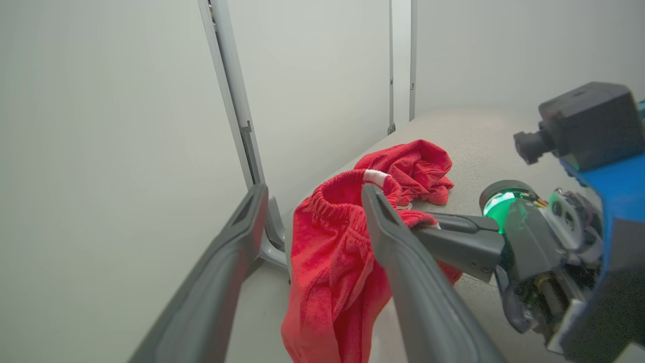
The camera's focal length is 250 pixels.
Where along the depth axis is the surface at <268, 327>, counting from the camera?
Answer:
67.0 cm
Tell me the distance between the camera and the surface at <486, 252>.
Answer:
13.7 cm
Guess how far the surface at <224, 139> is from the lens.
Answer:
67.3 cm
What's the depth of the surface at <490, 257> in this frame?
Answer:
13.6 cm
